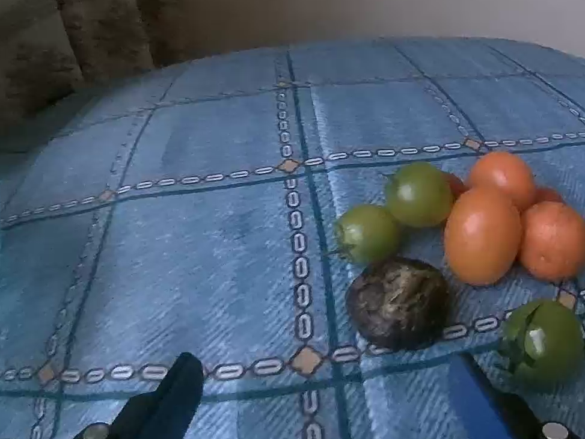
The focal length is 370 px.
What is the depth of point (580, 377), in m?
0.126
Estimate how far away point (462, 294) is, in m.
0.159
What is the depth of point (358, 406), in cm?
13.0
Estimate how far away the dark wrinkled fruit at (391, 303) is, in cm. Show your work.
True span ≈ 4.1 cm
Endpoints: (346, 303), (449, 303)
Span in the image = 449 - 346 = 103 px
Distance from the camera = focal length * true span / span in the image = 370 * 4.1 / 103 = 14.7 cm
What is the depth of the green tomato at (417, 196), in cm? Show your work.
True span ≈ 2.8 cm
Endpoints: (407, 165), (428, 226)
Span in the image = sqrt((428 - 407)^2 + (226 - 165)^2) = 65 px
Distance from the camera = focal length * true span / span in the image = 370 * 2.8 / 65 = 15.9 cm
